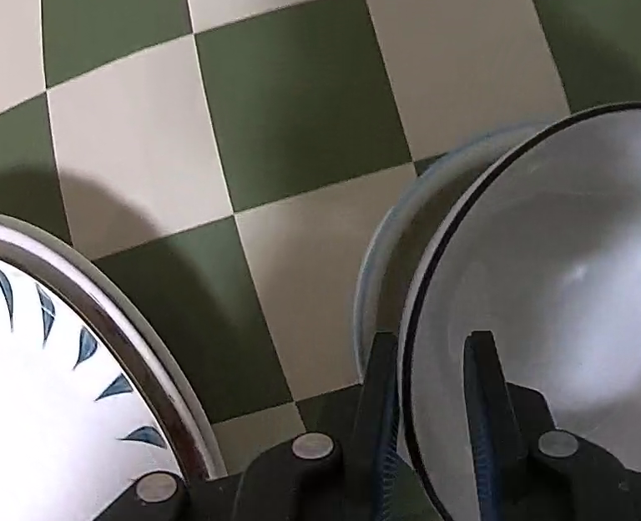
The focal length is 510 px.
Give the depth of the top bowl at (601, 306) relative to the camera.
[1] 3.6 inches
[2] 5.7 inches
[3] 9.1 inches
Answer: [2] 5.7 inches
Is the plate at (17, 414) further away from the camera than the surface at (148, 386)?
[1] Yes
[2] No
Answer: [1] Yes
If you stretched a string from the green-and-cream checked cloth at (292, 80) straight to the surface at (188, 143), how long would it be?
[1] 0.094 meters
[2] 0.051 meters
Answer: [2] 0.051 meters
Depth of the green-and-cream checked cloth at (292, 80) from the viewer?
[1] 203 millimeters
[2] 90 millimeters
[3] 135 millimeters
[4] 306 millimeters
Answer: [1] 203 millimeters
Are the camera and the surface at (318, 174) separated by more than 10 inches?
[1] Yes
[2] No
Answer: [2] No
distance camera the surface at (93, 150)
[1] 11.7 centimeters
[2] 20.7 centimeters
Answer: [2] 20.7 centimeters
